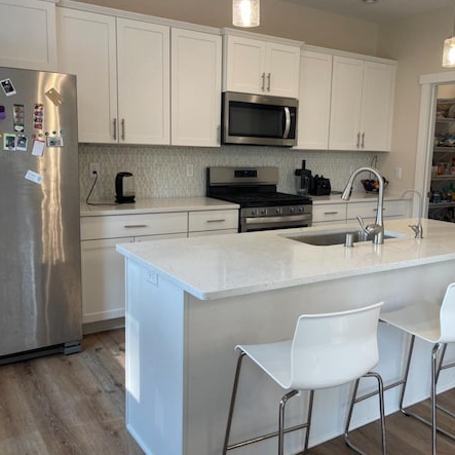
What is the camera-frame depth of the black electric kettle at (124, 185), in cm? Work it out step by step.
Edge pixels: (124, 171), (125, 203)
True size parallel to the image plane ~ 24.2 cm
Apparent size = sqrt((125 - 124)**2 + (203 - 171)**2) = 32 px
Focal length ~ 470 px
Depth = focal length * true size / apparent size = 470 * 24.2 / 32 = 355.4 cm
